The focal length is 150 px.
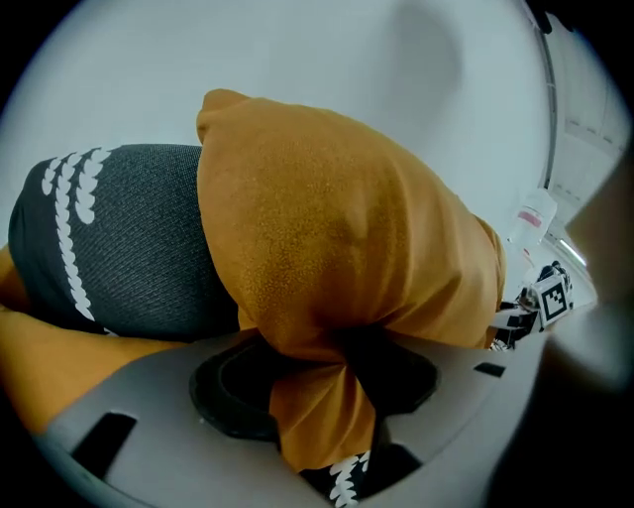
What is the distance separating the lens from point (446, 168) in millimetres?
255

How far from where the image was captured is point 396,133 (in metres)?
0.19

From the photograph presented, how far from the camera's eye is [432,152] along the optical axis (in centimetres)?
22.6

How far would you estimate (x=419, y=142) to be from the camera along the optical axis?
209 millimetres

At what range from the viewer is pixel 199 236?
13.8 centimetres
